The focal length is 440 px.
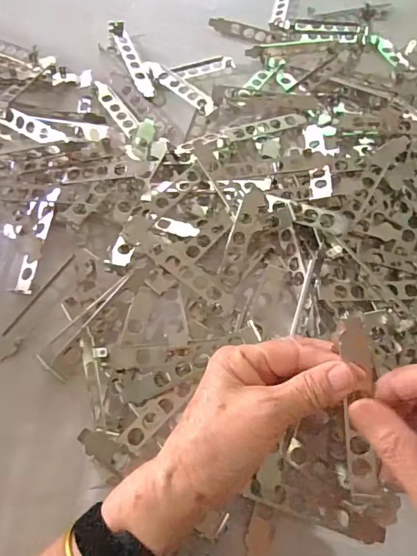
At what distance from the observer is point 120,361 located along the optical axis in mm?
361

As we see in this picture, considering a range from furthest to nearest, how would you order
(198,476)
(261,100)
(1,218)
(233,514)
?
(261,100), (1,218), (233,514), (198,476)

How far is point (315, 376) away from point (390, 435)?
0.173ft

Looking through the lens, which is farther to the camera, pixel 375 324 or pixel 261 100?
pixel 261 100

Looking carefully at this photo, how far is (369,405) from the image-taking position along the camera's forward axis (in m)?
0.26

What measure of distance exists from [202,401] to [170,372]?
88 millimetres

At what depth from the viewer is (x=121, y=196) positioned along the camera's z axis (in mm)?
429

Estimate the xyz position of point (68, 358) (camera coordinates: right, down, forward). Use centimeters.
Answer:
(-11.5, 6.6, 36.2)

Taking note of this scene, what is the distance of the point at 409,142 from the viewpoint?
0.46m

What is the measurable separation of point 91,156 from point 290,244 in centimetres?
21.9

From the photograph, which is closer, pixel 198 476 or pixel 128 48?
pixel 198 476

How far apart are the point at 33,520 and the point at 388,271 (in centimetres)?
35.8

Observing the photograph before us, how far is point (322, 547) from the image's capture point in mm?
324

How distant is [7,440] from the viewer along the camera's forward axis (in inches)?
13.36

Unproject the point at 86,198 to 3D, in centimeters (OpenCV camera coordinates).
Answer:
(-11.7, -7.6, 42.2)

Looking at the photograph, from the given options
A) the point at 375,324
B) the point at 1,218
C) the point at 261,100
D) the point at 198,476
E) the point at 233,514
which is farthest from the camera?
the point at 261,100

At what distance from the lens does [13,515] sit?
0.33 meters

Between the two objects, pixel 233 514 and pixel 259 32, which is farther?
pixel 259 32

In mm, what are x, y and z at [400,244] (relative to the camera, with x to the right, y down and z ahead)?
(186, -32, 422)

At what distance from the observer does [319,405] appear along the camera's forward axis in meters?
0.27

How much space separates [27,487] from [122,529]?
0.12m

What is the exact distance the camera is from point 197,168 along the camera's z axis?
45.1cm

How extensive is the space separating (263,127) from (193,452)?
1.198 feet
